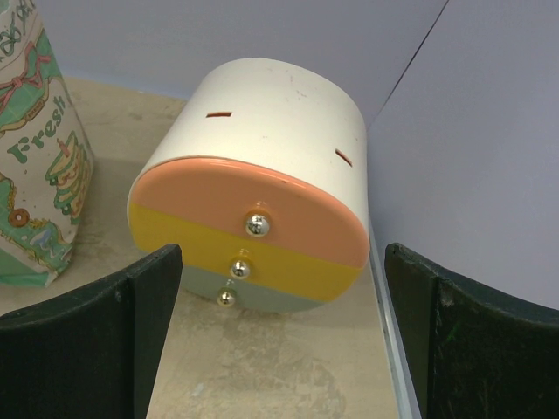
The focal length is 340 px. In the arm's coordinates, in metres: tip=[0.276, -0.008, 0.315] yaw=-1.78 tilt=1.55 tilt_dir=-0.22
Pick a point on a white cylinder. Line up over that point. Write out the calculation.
White cylinder: at (266, 143)
Where the gripper would land: (214, 387)
Gap right in the picture: about 0.001 m
Gap up in the picture: about 0.126 m
Picture right, in the arm's axes = (cos(yaw), sin(yaw)) = (cos(-1.78), sin(-1.78)) = (-0.208, -0.978)
Picture up, in the arm's axes = (-sin(yaw), cos(yaw)) = (0.978, -0.208)
Move = gap right * picture right + gap up * picture up = 0.001 * (-0.208, -0.978) + 0.126 * (0.978, -0.208) = (0.123, -0.027) m
Target = tip + move = (0.276, -0.008) + (0.123, -0.027) = (0.399, -0.035) m
Length of the move = sqrt(0.123^2 + (-0.027)^2) = 0.126 m
Lined up already (within 0.02 m)? 0.126 >= 0.02, so no
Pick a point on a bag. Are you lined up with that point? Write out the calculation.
Bag: at (45, 150)
Where the gripper would land: (214, 387)
Gap right in the picture: about -0.196 m
Gap up in the picture: about 0.169 m
Picture right, in the arm's axes = (cos(yaw), sin(yaw)) = (cos(-1.78), sin(-1.78)) = (-0.208, -0.978)
Picture up, in the arm's axes = (-sin(yaw), cos(yaw)) = (0.978, -0.208)
Move = gap right * picture right + gap up * picture up = -0.196 * (-0.208, -0.978) + 0.169 * (0.978, -0.208) = (0.206, 0.157) m
Target = tip + move = (0.276, -0.008) + (0.206, 0.157) = (0.482, 0.149) m
Length of the move = sqrt(0.206^2 + 0.157^2) = 0.259 m
Lined up (within 0.02 m)? 0.259 >= 0.02, so no
